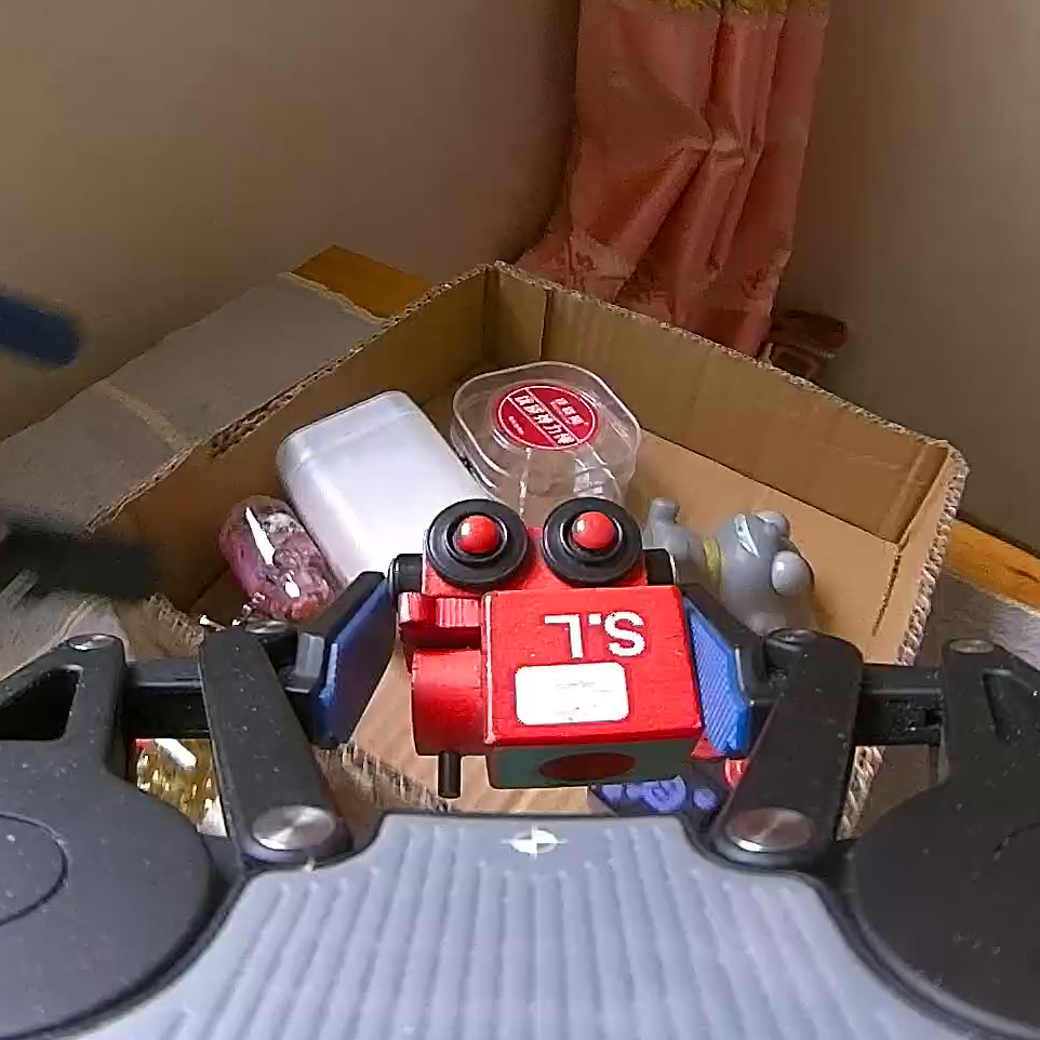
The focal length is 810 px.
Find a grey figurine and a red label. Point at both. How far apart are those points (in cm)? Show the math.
Grey figurine: at (756, 572), depth ≈ 28.7 cm
Red label: at (540, 415), depth ≈ 34.1 cm
Difference in the image plane ≈ 9.8 cm
Depth difference = 34.1 - 28.7 = 5.4 cm
Total distance = sqrt(difference in the image plane^2 + depth difference^2) = sqrt(9.8^2 + 5.4^2) = 11.2 cm
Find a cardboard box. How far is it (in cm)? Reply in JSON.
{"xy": [737, 435], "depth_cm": 37.4}
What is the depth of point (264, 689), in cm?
8.1
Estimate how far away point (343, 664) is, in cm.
10.0
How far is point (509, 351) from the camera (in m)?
0.421
